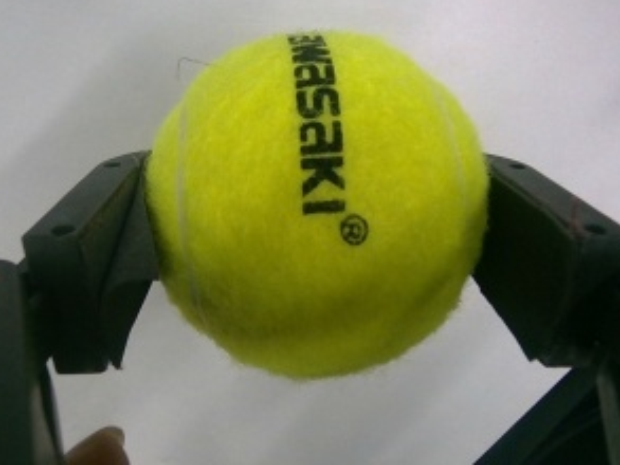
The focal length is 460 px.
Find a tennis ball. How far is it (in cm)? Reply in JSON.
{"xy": [316, 168], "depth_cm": 6.2}
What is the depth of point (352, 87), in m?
0.065
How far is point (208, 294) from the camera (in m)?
0.067
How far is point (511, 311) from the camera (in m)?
0.074
